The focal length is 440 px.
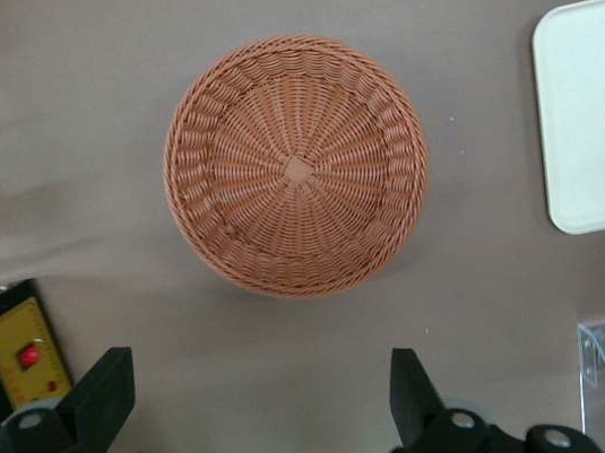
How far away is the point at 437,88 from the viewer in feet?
1.69

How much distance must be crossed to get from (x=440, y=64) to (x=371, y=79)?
0.10 metres

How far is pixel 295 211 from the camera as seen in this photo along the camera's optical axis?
0.54m

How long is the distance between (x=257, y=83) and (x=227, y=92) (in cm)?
3.6

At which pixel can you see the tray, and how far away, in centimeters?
[602,109], 51.4 centimeters

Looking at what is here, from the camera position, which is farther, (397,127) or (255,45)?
(397,127)

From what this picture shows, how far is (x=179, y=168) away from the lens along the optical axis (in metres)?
0.49

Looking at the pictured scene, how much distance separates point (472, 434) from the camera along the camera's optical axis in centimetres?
10.0

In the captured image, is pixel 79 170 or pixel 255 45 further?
pixel 79 170

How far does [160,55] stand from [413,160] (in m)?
0.32

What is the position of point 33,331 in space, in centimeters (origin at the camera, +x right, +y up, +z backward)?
(-34.3, -13.4, -55.5)

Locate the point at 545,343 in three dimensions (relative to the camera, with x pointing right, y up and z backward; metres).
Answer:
(0.324, -0.156, -0.588)

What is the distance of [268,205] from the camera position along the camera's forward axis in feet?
1.77

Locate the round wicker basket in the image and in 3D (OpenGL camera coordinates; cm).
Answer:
(295, 164), at (-0.8, 7.6, -53.0)

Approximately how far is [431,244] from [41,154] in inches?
19.88

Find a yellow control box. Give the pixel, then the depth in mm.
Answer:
[24, 349], 534 mm

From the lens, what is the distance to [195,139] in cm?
50.1

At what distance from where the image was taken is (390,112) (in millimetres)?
481

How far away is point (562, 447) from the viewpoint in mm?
93

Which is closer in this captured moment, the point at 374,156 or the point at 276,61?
the point at 276,61
